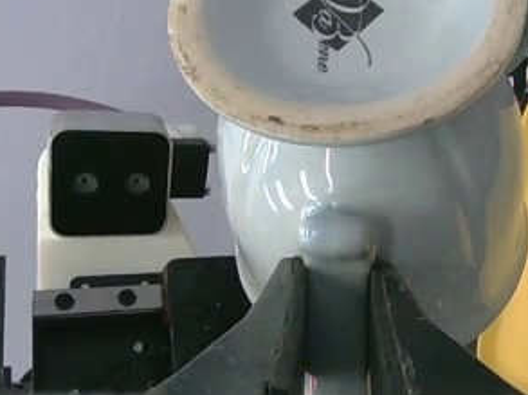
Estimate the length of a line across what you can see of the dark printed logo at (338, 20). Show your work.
Physical size ≈ 1.4 cm
Opposite edges: (312, 32), (378, 2)
Size in pixels = √((378 − 312)² + (32 − 2)²) = 72 px
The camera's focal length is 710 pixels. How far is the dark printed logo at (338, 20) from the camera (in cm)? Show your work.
Distance = focal length × physical size / size in pixels = 710 × 1.4 / 72 = 13.8 cm
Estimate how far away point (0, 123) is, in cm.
75.9
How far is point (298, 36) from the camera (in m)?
0.130
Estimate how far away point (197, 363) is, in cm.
9.0
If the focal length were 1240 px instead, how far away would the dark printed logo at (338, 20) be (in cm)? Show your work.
Distance = focal length × physical size / size in pixels = 1240 × 1.4 / 72 = 24.1 cm
